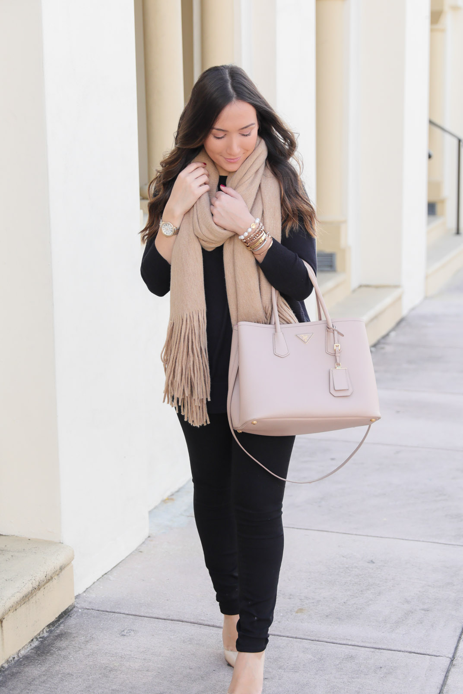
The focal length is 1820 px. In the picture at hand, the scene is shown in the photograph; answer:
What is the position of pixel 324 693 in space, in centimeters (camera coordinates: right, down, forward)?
(27, 101, 529)

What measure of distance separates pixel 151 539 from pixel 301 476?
1521mm

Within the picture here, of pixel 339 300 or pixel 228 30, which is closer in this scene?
pixel 228 30

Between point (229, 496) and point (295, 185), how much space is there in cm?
96

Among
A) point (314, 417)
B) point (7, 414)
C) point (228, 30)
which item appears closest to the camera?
point (314, 417)

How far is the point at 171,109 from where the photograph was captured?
336 inches

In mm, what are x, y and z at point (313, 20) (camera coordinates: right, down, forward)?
(507, -2024, 11278)

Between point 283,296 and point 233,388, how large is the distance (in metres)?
0.35

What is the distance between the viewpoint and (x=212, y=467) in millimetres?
5140

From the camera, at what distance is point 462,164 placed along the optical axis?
23800 mm

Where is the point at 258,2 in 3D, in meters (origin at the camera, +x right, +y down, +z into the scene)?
(0.15, -1.92, 10.14)

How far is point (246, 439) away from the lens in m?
4.88

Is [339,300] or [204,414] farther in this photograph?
[339,300]

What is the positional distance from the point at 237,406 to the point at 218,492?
23.2 inches

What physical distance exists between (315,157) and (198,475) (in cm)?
772

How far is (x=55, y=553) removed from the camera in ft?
19.9

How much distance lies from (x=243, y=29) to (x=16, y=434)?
174 inches

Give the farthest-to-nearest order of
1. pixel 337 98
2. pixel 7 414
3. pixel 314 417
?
pixel 337 98 → pixel 7 414 → pixel 314 417

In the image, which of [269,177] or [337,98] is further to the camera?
[337,98]

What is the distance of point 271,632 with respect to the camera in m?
5.97

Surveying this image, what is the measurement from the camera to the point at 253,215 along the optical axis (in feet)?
15.5

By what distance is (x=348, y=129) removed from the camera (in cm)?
1536

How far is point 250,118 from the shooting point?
15.3 feet
